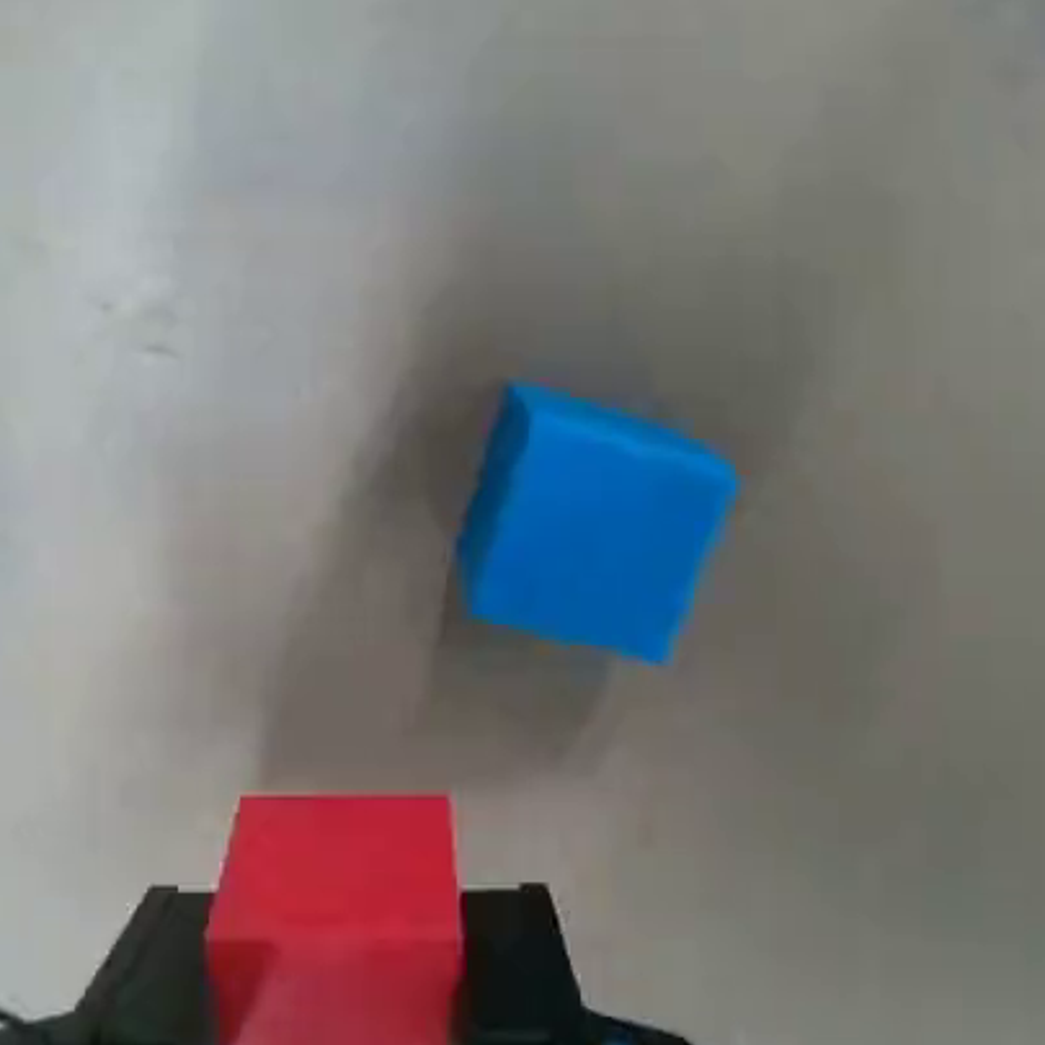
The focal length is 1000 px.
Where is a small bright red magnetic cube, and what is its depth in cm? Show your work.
Position in the image: (336, 950)
Opposite edges: (210, 958), (457, 958)
Apparent size = 457 − 210 = 247 px
Actual size ≈ 3.1 cm
Distance = focal length × actual size ÷ apparent size = 1000 × 3.1 ÷ 247 = 12.6 cm
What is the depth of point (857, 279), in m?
0.182
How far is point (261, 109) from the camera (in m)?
0.169
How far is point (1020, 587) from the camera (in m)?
0.204
